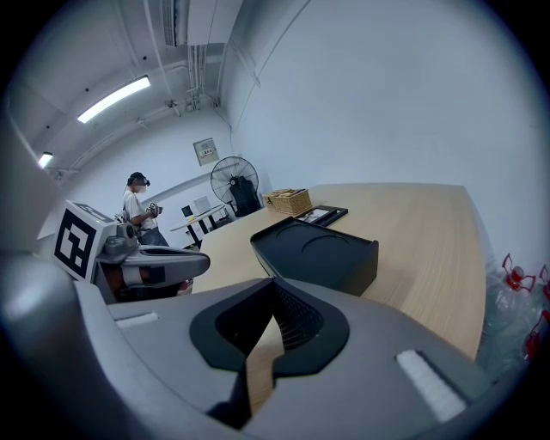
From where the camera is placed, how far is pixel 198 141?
2.396m

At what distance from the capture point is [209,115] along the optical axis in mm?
2357

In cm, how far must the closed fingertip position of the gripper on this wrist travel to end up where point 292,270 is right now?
9.2

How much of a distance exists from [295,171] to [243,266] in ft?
3.969

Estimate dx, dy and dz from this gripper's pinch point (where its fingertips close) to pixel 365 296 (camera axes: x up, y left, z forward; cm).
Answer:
(-7.6, -15.1, 5.6)

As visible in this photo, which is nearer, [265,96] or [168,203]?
[265,96]

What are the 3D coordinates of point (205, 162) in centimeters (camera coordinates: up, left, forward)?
(116.3, 154.3, 255.3)

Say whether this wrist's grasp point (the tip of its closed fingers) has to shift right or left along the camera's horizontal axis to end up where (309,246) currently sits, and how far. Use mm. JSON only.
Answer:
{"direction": "right", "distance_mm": 70}

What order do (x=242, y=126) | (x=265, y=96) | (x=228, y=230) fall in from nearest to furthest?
(x=228, y=230)
(x=265, y=96)
(x=242, y=126)

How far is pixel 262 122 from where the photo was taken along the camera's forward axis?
1437 millimetres

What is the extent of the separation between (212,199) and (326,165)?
8.414 feet

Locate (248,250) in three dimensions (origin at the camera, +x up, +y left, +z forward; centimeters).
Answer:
(-12.1, 9.2, 43.2)

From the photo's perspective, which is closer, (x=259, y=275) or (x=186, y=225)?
(x=259, y=275)

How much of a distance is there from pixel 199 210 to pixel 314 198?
174.7 centimetres

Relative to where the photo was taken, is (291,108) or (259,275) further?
(291,108)

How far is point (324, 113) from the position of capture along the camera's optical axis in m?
0.735

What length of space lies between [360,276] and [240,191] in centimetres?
231.3

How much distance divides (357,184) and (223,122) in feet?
10.428

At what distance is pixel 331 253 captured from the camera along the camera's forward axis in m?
0.192

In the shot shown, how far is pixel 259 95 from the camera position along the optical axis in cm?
122.2

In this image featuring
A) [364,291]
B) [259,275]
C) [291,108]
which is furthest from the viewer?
[291,108]

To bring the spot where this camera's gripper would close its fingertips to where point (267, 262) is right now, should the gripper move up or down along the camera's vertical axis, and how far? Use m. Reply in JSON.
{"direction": "down", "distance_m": 0.032}

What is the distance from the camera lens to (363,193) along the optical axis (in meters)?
0.565

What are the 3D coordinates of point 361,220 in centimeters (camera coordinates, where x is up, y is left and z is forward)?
(-1.6, -27.0, 36.5)

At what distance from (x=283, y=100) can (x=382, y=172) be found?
41.94 inches

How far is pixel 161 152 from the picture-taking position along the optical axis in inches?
81.66

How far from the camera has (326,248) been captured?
20.8 centimetres
